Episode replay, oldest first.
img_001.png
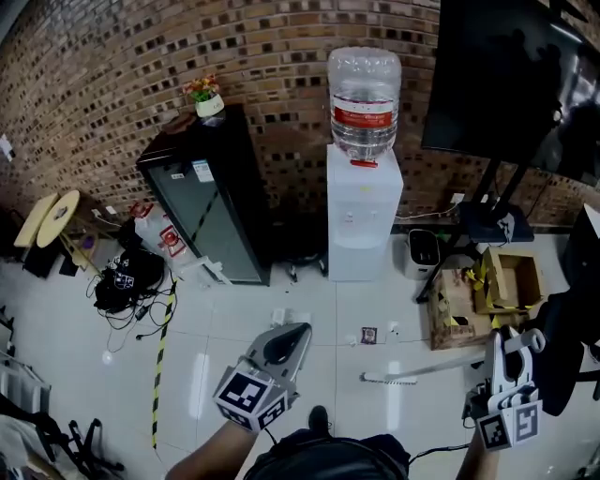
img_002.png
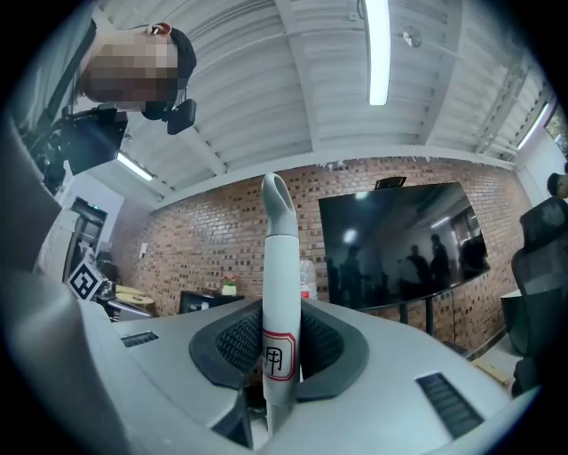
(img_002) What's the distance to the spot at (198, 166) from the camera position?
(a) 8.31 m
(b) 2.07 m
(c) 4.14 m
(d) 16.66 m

b

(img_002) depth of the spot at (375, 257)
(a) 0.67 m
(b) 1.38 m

a

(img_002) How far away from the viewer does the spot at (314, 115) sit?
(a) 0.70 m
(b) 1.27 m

b

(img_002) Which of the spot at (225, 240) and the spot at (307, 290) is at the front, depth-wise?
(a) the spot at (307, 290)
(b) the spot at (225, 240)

a

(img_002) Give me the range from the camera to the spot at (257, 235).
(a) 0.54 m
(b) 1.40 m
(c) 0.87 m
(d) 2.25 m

b

